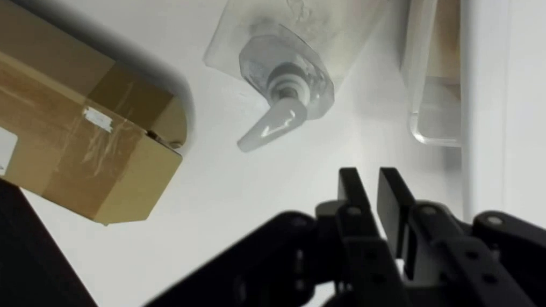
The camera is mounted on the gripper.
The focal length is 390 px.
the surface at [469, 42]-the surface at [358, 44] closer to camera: the surface at [469, 42]
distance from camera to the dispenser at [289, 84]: 23.2 centimetres
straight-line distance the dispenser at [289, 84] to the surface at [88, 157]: 20.9 centimetres
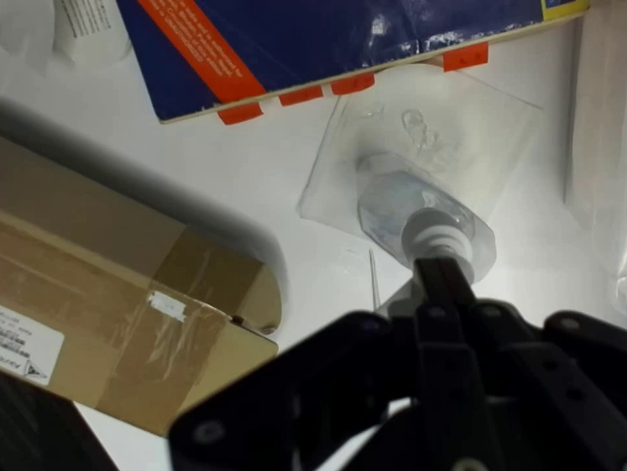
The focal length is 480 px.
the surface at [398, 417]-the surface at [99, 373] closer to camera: the surface at [398, 417]
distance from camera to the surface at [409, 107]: 31.0 centimetres
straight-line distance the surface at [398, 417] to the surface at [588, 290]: 31.4 centimetres
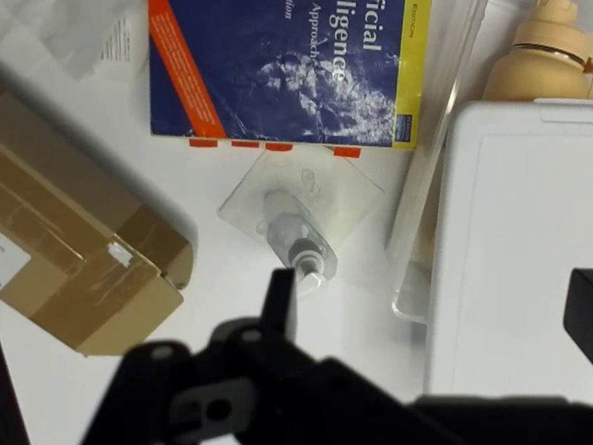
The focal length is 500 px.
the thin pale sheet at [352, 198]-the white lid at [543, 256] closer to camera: the white lid
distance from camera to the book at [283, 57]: 44.7 centimetres
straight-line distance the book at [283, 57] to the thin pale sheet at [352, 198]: 16.2 centimetres
